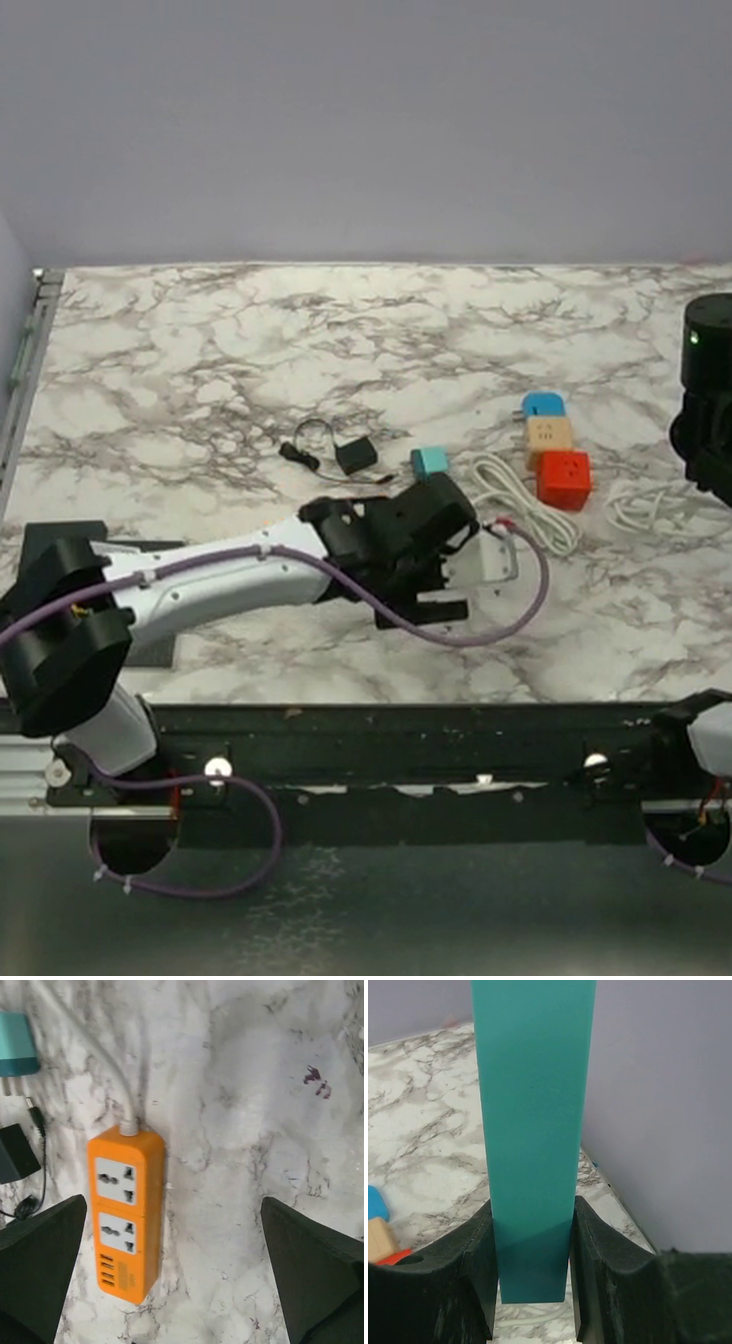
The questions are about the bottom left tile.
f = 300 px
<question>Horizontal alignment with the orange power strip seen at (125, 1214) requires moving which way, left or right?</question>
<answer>left</answer>
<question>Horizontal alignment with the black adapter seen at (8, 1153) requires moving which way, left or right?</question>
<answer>left</answer>
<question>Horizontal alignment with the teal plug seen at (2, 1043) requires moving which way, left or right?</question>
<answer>left</answer>
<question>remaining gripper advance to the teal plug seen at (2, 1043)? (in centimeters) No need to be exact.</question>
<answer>approx. 12 cm</answer>
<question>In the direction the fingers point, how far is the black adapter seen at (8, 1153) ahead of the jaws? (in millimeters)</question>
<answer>approx. 96 mm</answer>
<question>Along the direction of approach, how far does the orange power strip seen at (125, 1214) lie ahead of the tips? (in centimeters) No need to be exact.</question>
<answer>approx. 4 cm</answer>
